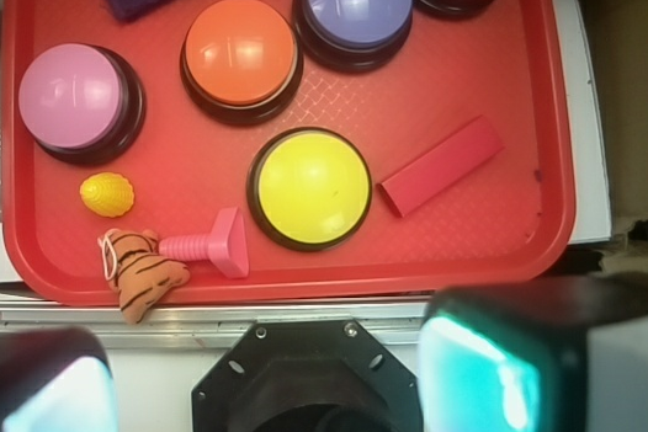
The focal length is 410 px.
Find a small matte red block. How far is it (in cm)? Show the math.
Position in the image: (476, 143)
Endpoints: (431, 150), (453, 183)
Apparent size = √((453 − 431)² + (183 − 150)²) = 40 px
Physical size ≈ 3.0 cm
Depth = focal length × physical size / apparent size = 410 × 3.0 / 40 = 30.8 cm
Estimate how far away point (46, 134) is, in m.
0.279
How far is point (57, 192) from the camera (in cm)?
31.2
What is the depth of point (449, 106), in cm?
31.3
